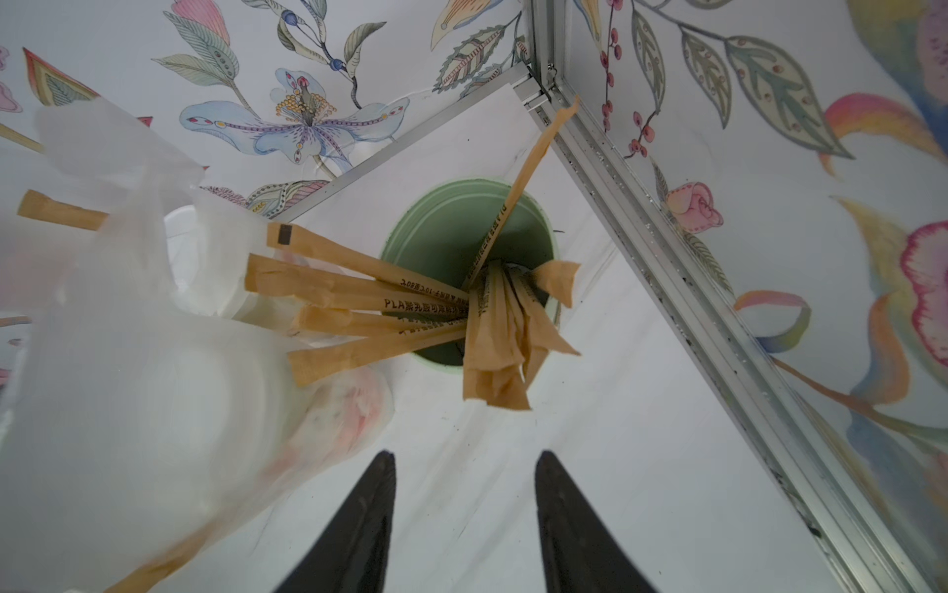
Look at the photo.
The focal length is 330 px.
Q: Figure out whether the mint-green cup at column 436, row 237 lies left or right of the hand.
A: Left.
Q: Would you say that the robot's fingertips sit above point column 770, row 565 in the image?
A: Yes.
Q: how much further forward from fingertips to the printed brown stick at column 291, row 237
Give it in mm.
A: About 87 mm.
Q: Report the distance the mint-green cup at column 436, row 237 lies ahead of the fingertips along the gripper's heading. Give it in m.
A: About 0.161 m.
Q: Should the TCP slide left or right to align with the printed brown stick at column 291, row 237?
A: Left.
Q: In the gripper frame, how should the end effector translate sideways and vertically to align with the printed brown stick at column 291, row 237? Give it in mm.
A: Left by 83 mm; up by 36 mm.
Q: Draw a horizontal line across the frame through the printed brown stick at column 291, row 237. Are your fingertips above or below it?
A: Below.
